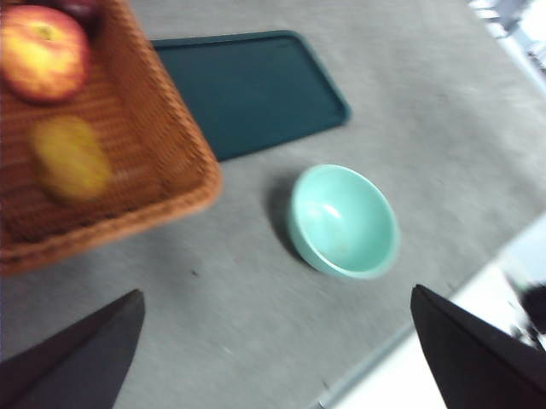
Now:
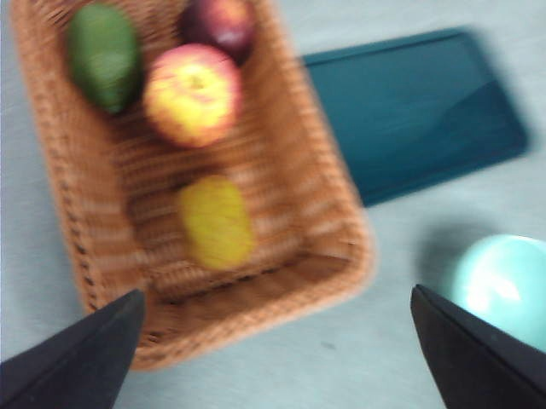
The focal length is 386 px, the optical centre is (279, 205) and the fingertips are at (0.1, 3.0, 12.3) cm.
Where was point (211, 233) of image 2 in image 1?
[64, 159]
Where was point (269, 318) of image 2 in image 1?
[125, 226]
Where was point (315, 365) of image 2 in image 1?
[183, 290]
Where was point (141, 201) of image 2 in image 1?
out of view
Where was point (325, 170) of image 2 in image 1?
[172, 113]
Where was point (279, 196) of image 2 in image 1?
[137, 149]
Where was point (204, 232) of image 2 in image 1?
[57, 159]
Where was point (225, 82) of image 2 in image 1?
[72, 35]
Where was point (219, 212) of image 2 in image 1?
[72, 141]
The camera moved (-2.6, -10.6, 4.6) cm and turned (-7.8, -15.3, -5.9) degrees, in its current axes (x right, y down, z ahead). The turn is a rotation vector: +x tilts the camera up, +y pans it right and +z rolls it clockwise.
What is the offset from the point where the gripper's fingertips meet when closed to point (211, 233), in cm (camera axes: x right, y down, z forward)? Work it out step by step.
Match in image 1: (64, 159)
Lens distortion: small
Without the rotation = (64, 159) rotated by (7.8, 15.3, 5.9) degrees = (188, 96)
Shift in y = 96 - 233 = -137 px
Pixels from centre = 96 - 205 = -109 px
Depth = (focal length · move down - pixels from centre · move ahead) / shift = (386 · (-10.6) - (-109) · 4.6) / (-137) = (-4091.6 - (-501.4)) / (-137) = -3590.2 / (-137) = 26.2 cm
Right of the camera = (x - centre x) · depth / focal length = (211 - 279) · 26.2 / 386 = -4.6 cm
Down from the camera = (y - centre y) · depth / focal length = (233 - 205) · 26.2 / 386 = 1.9 cm
Offset = (right, down, depth) - fingertips = (-4.6, 1.9, 26.2) - (0.1, 3.0, 12.3) = (-4.7, -1.1, 13.9) cm
Would closing now pinch that exact spot? no
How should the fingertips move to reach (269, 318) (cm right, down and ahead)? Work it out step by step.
Match in image 1: (125, 226)
Lens distortion: small
Without the rotation = (125, 226) rotated by (7.8, 15.3, 5.9) degrees = (236, 164)
Shift in y = 164 - 318 = -154 px
Pixels from centre = 164 - 205 = -41 px
Depth = (focal length · move down - pixels from centre · move ahead) / shift = (386 · (-10.6) - (-41) · 4.6) / (-154) = (-4091.6 - (-188.6)) / (-154) = -3903 / (-154) = 25.3 cm
Right of the camera = (x - centre x) · depth / focal length = (269 - 279) · 25.3 / 386 = -0.7 cm
Down from the camera = (y - centre y) · depth / focal length = (318 - 205) · 25.3 / 386 = 7.4 cm
Offset = (right, down, depth) - fingertips = (-0.7, 7.4, 25.3) - (0.1, 3.0, 12.3) = (-0.8, 4.4, 13.0) cm
Would closing now pinch that exact spot? no
